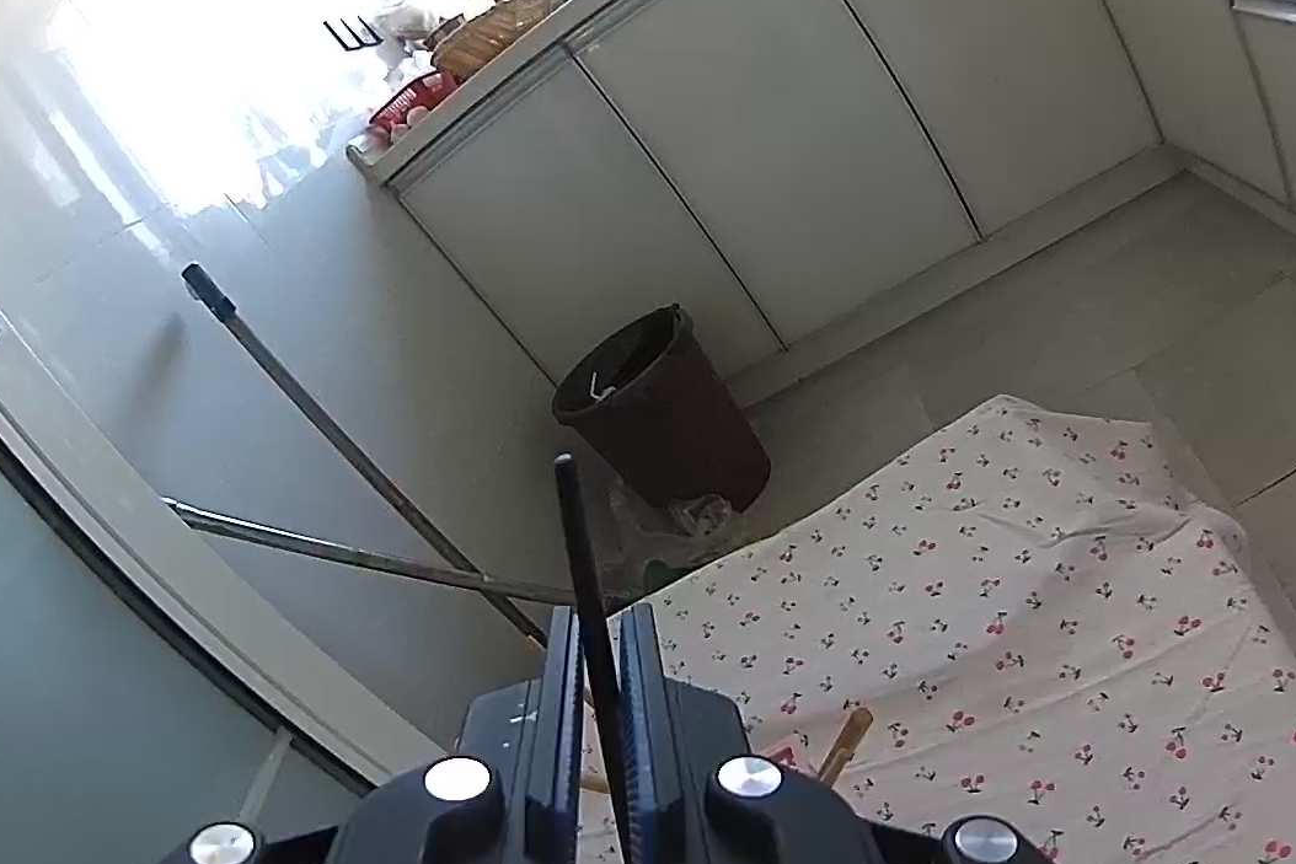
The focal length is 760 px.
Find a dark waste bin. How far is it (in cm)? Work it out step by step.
Position in the image: (651, 401)
Opposite edges: (608, 462), (729, 392)
Apparent size = sqrt((729 - 608)**2 + (462 - 392)**2) = 140 px
True size ~ 21.4 cm
Depth = focal length * true size / apparent size = 760 * 21.4 / 140 = 116.2 cm
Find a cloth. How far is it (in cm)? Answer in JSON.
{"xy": [1060, 650], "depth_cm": 38.6}
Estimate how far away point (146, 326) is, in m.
0.718
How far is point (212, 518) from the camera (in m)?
0.646
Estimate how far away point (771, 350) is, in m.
1.327
